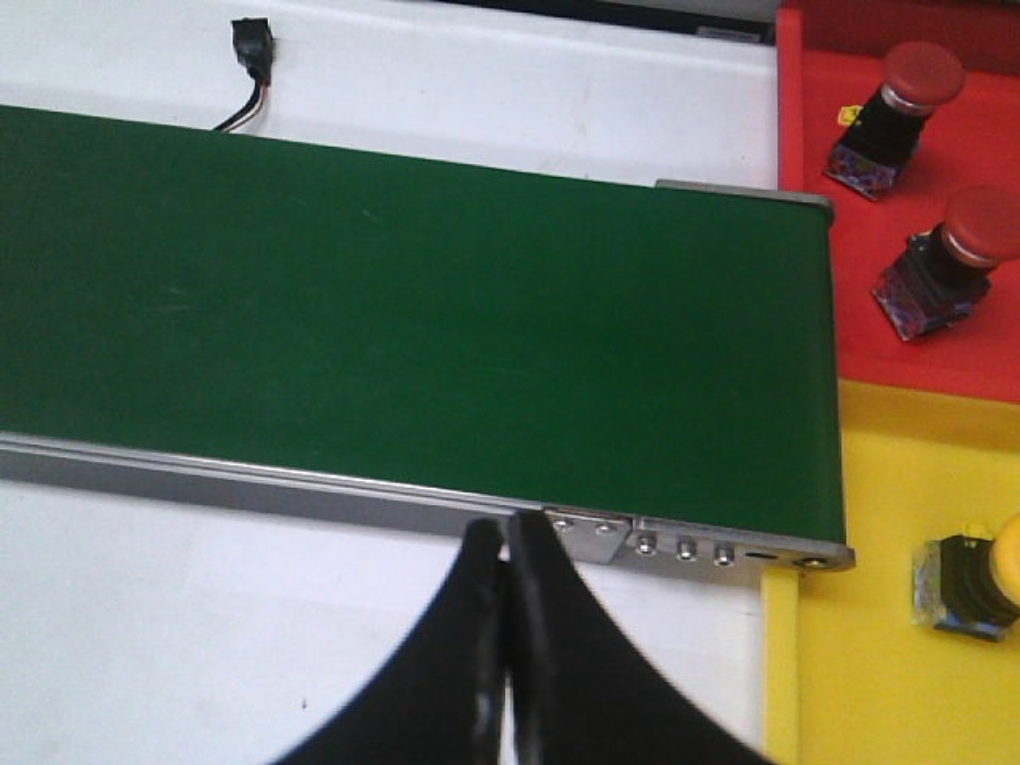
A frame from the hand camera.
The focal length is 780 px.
Prompt: If I poke the red tray at 972,136 on its left side, will it slide toward the centre of the photo?
Response: no

Prompt: Gust hitting the red tray at 972,136 on its centre-facing side: would it move right or left in the photo?
Response: right

